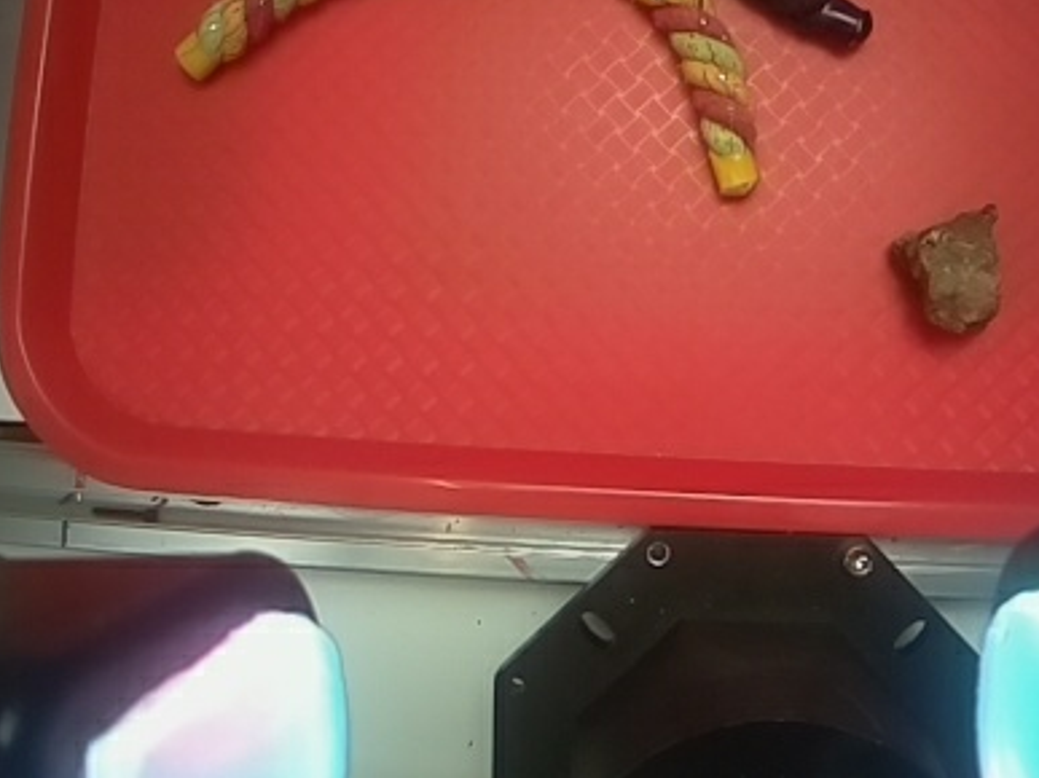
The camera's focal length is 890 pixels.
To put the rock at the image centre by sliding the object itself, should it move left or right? left
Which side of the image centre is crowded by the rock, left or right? right
